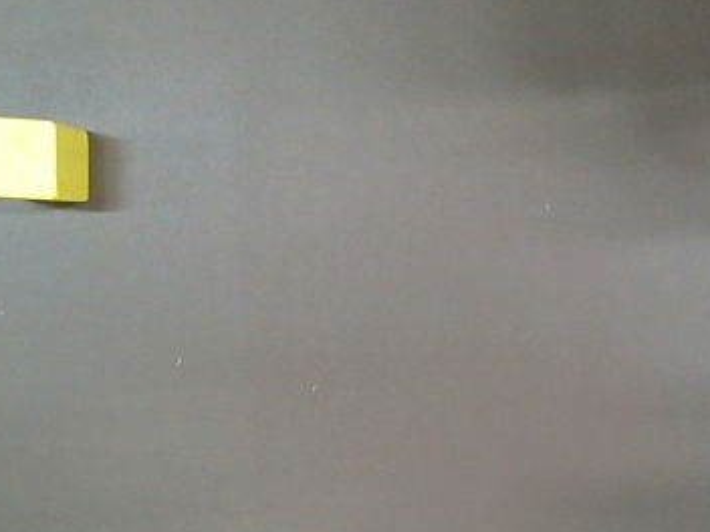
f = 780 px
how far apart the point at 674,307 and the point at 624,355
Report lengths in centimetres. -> Just about 4.8 cm.
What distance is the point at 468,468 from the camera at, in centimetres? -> It's about 54.5 cm away.
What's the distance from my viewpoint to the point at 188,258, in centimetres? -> 56.1 cm or so.
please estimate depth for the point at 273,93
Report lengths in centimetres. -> 55.0 cm.
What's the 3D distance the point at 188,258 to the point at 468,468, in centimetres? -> That's roughly 24.7 cm.
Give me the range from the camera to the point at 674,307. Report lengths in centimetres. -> 52.3 cm or so.
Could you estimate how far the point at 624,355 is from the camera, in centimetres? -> About 52.9 cm.
